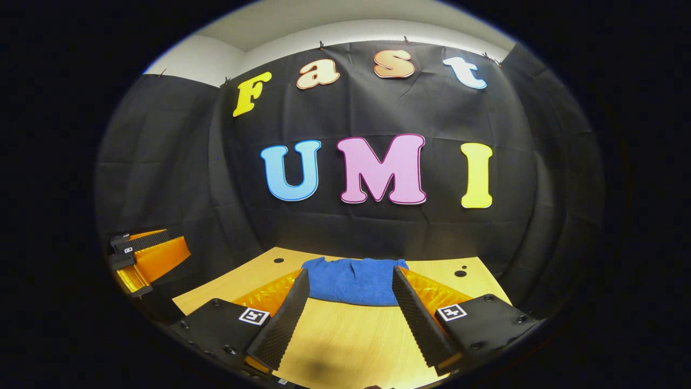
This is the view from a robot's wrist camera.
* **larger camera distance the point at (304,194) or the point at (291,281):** point at (304,194)
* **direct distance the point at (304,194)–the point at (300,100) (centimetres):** 52.6
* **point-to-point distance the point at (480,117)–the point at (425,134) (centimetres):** 32.2
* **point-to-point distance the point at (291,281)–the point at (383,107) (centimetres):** 74.0
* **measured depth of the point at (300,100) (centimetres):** 69.3
